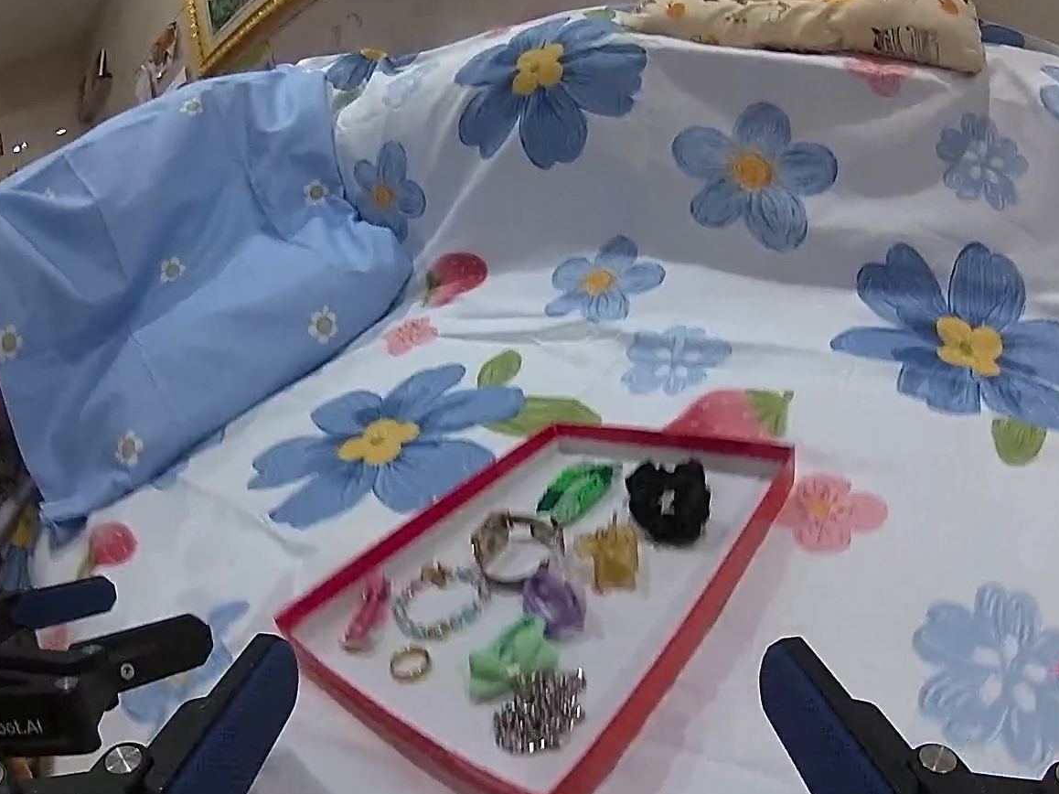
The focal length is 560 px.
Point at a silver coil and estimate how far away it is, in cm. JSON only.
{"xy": [539, 710], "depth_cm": 23.9}
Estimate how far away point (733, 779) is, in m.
0.190
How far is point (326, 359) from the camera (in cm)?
75.3
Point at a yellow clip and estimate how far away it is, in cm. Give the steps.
Position in the image: (610, 559)
Opposite edges: (602, 528), (627, 589)
Size in pixels = sqrt((627 - 602)^2 + (589 - 528)^2) = 66 px
True size ≈ 3.8 cm
Depth = focal length * true size / size in pixels = 560 * 3.8 / 66 = 32.2 cm
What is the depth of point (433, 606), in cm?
33.4
